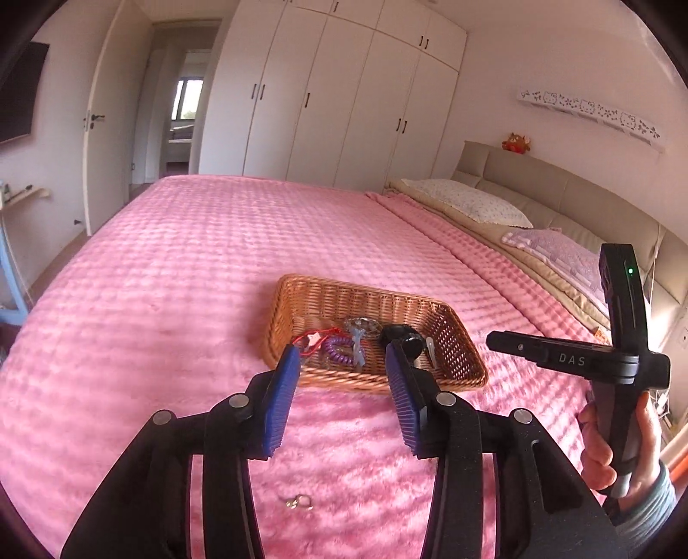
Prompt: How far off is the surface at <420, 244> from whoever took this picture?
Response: Somewhere near 89.4 centimeters.

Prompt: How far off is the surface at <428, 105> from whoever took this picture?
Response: Somewhere near 193.4 centimeters.

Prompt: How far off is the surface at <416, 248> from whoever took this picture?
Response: Somewhere near 83.7 centimeters.

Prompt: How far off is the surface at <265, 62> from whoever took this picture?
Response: Somewhere near 135.3 centimeters.

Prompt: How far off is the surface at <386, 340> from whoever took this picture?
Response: Somewhere near 34.9 centimeters.

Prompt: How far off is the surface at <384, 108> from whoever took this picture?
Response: Somewhere near 185.5 centimeters.

